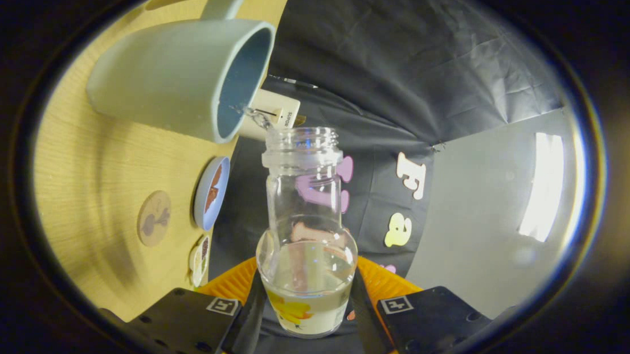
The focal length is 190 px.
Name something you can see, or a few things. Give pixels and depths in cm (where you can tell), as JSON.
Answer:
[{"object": "wooden table", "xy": [85, 161]}, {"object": "small blue dish", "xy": [211, 192]}, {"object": "pale blue-grey cup", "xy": [182, 77]}, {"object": "clear glass bottle", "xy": [307, 230]}, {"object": "round wooden coaster", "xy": [154, 218], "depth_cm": 17.3}]

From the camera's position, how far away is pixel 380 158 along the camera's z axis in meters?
1.119

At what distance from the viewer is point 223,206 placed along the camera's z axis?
28.69 inches

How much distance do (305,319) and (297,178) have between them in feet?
0.364

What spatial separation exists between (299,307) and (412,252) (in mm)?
1387

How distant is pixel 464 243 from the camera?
104.4 cm

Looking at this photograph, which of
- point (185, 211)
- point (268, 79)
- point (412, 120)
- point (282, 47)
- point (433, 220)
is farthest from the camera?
point (433, 220)

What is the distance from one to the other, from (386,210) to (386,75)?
0.877m

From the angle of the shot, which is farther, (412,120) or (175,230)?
(412,120)

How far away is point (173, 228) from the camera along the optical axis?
24.1 centimetres

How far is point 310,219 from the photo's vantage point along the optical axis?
0.307 feet

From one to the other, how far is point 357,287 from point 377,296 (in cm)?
1.8

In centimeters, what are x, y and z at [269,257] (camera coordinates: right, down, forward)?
(-2.6, 5.3, 9.6)

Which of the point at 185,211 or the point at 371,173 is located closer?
the point at 185,211

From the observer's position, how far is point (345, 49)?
24.51 inches

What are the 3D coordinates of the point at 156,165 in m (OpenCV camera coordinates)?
(-0.192, -0.017, 0.165)

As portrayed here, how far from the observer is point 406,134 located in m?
1.270

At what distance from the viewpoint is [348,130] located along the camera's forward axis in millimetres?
1061
